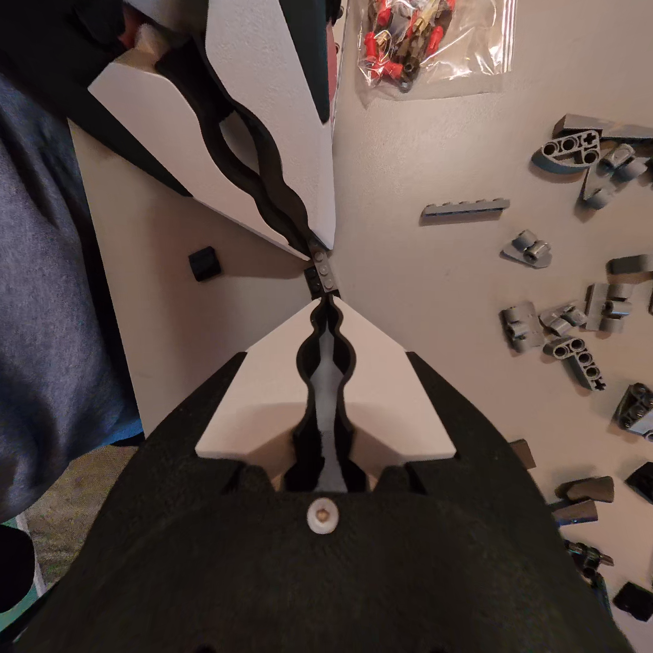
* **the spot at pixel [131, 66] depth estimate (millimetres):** 81
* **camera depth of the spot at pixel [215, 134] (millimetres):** 104
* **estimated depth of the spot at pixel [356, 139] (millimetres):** 149
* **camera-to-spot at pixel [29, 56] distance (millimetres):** 78
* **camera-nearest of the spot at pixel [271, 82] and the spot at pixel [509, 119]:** spot at pixel [271, 82]
